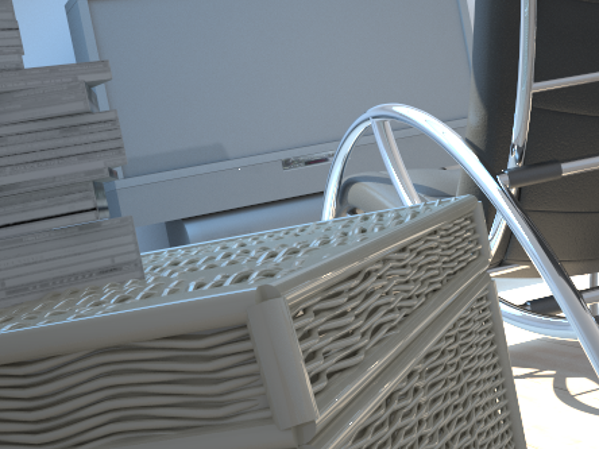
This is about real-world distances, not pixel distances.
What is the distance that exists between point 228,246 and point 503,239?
0.88m

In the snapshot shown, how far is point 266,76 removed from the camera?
5.03 meters

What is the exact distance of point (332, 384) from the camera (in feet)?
2.16

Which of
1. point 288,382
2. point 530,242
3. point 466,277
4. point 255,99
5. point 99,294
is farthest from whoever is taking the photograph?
point 255,99

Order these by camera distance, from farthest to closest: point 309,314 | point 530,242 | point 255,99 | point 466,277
point 255,99 > point 530,242 > point 466,277 > point 309,314

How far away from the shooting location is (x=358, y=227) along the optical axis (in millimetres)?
1025

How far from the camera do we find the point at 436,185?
8.08ft

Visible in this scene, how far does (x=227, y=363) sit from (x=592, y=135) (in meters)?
1.43

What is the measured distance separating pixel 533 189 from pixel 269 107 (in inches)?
123

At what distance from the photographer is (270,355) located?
1.91 ft

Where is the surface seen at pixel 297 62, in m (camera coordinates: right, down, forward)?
(-0.01, -0.68, 5.07)

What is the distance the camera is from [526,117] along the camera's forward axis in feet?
5.80

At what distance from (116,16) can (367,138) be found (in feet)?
3.77

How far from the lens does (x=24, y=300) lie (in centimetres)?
94

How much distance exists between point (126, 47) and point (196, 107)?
359 millimetres

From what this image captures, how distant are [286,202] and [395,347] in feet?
14.0

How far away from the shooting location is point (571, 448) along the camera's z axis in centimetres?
209

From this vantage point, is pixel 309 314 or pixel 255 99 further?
pixel 255 99

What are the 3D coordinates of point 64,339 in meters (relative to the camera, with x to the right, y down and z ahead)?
(-0.12, 0.06, 0.61)

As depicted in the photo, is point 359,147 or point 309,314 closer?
point 309,314

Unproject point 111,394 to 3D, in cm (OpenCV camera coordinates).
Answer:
(-10, 9, 62)

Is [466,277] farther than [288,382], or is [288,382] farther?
[466,277]

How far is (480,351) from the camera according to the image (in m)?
1.18
